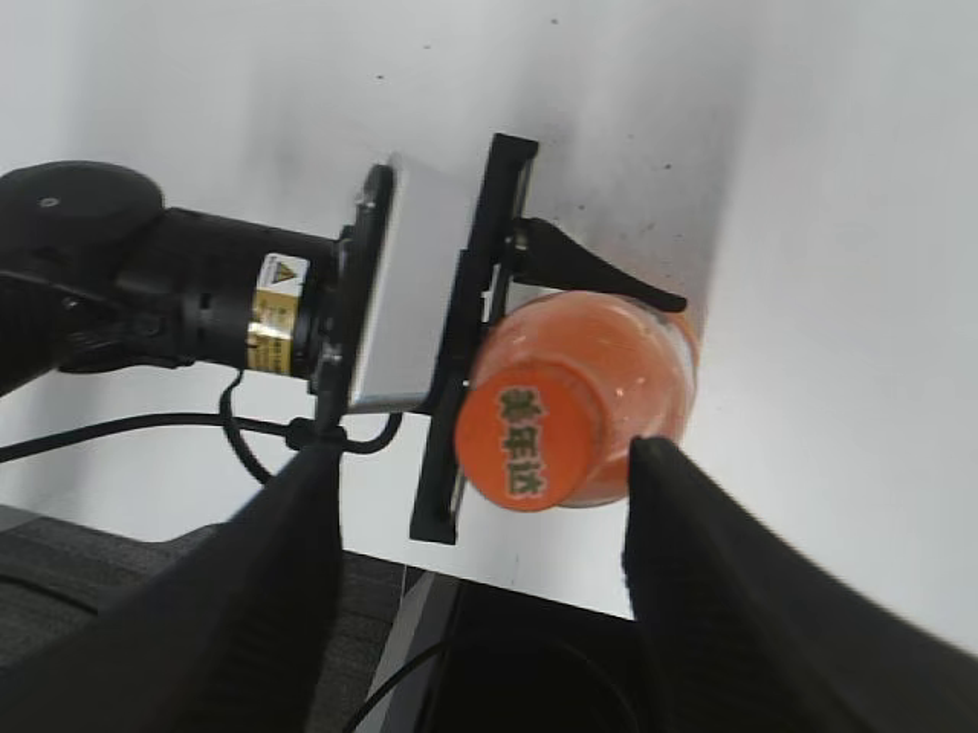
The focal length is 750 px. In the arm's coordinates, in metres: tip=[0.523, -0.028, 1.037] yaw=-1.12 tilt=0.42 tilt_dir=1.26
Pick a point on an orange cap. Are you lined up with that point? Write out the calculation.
Orange cap: pixel (527, 428)
Where the gripper would land: (555, 413)
Offset right in the picture ≈ -0.007 m
Offset up in the picture ≈ -0.005 m
Picture right, in the arm's axes = (cos(yaw), sin(yaw)) = (cos(-1.12), sin(-1.12)) = (0.436, -0.900)
Picture up, in the arm's axes = (-sin(yaw), cos(yaw)) = (0.900, 0.436)
Move = offset right · picture right + offset up · picture up = -0.007 · (0.436, -0.900) + (-0.005) · (0.900, 0.436) = (-0.008, 0.004) m
Goal = tip + move = (0.523, -0.028) + (-0.008, 0.004) = (0.515, -0.024) m
Distance to move = √((-0.008)² + 0.004²) = 0.009 m
Lined up (within 0.02 m)? 0.009 < 0.02, so yes
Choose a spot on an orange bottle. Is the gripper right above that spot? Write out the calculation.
Orange bottle: pixel (582, 373)
Where the gripper would land: (555, 413)
Offset right in the picture ≈ 0.003 m
Offset up in the picture ≈ 0.007 m
Picture right, in the arm's axes = (cos(yaw), sin(yaw)) = (cos(-1.12), sin(-1.12)) = (0.436, -0.900)
Picture up, in the arm's axes = (-sin(yaw), cos(yaw)) = (0.900, 0.436)
Move = offset right · picture right + offset up · picture up = 0.003 · (0.436, -0.900) + 0.007 · (0.900, 0.436) = (0.008, 0.000) m
Goal = tip + move = (0.523, -0.028) + (0.008, 0.000) = (0.531, -0.028) m
Distance to move = √(0.008² + 0.000²) = 0.008 m
Lined up (within 0.02 m)? 0.008 < 0.02, so yes
